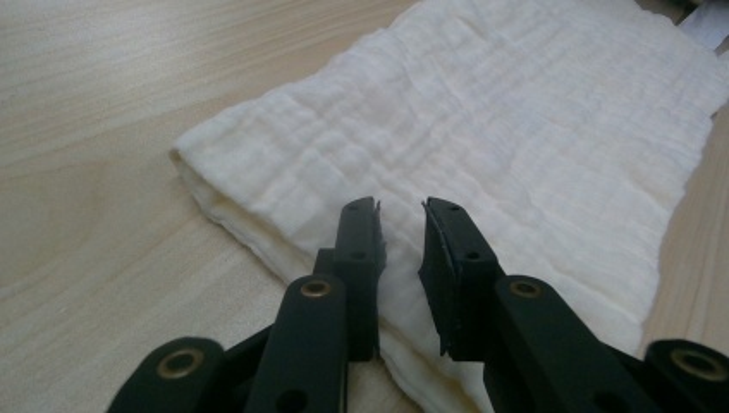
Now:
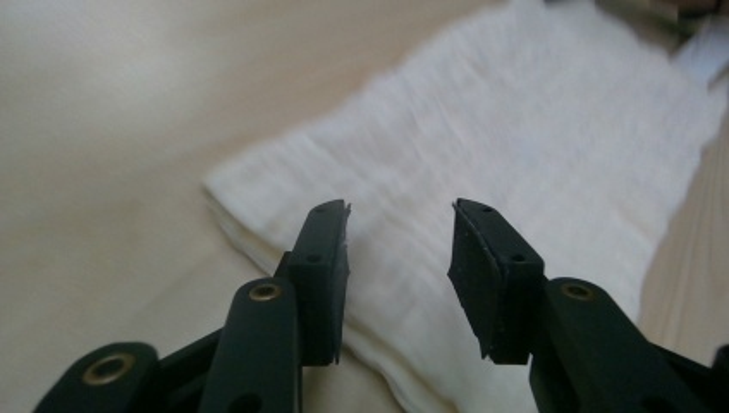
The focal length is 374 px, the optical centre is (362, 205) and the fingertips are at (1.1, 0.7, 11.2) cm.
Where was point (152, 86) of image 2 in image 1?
[128, 41]
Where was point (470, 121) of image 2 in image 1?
[468, 80]
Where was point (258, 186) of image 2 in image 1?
[236, 151]
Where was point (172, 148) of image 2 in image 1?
[143, 107]
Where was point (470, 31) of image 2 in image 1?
out of view
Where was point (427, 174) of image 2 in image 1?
[423, 134]
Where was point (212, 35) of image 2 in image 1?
out of view
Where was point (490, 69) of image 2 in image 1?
[488, 28]
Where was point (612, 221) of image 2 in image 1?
[624, 185]
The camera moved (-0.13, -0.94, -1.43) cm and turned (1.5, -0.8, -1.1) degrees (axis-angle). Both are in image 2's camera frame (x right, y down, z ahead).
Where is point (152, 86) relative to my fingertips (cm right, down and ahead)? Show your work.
Match in image 1: (128, 41)
Lens distortion: small
Corrected for the turn = (128, 41) rotated by (-1.5, 0.8, 1.1) degrees = (141, 50)
Disparity in y = 50 - 86 = -36 px
Pixels from centre = 50 - 205 = -155 px
Depth = (focal length * move down - pixels from centre * move ahead) / disparity = (374 * (-0.94) - (-155) * (-1.43)) / (-36) = (-351.56 - 221.65) / (-36) = -573.21 / (-36) = 15.9 cm
Right of the camera: about -9.1 cm
Down from the camera: about -5.1 cm
From the fingertips = (right, down, depth) - fingertips = (-9.1, -5.1, 15.9) - (1.1, 0.7, 11.2) = (-10.2, -5.8, 4.7) cm
Between the fingers? no
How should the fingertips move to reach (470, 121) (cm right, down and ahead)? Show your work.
Match in image 1: (468, 80)
Lens distortion: small
Corrected for the turn = (468, 80) rotated by (-1.5, 0.8, 1.1) degrees = (475, 92)
Disparity in y = 92 - 121 = -29 px
Pixels from centre = 92 - 205 = -113 px
Depth = (focal length * move down - pixels from centre * move ahead) / disparity = (374 * (-0.94) - (-113) * (-1.43)) / (-29) = (-351.56 - 161.59) / (-29) = -513.15 / (-29) = 17.7 cm
Right of the camera = (x - centre x) * depth / focal length = (470 - 362) * 17.7 / 374 = 5.1 cm
Down from the camera = (y - centre y) * depth / focal length = (121 - 205) * 17.7 / 374 = -4.0 cm
From the fingertips = (right, down, depth) - fingertips = (5.1, -4.0, 17.7) - (1.1, 0.7, 11.2) = (4.0, -4.7, 6.5) cm
Between the fingers? no
